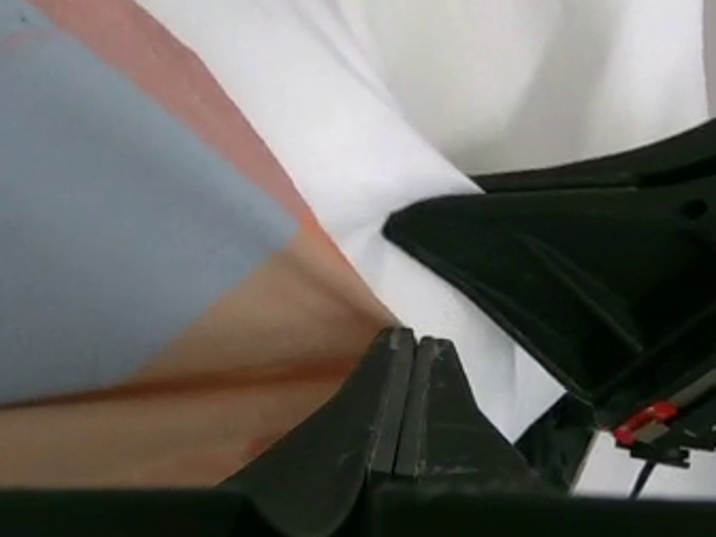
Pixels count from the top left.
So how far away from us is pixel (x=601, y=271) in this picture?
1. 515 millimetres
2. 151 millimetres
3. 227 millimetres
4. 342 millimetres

3

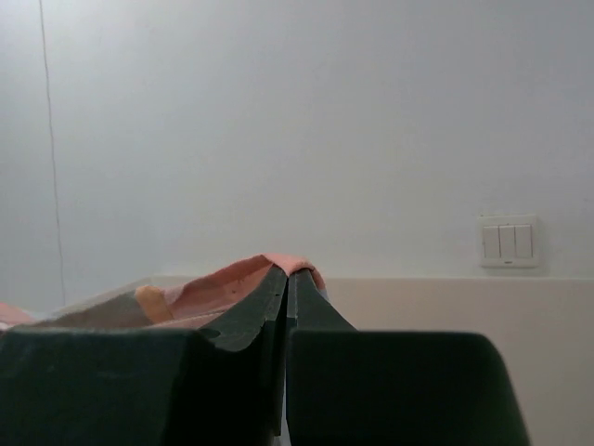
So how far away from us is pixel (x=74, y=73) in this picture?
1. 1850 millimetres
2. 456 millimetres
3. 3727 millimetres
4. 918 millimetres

4

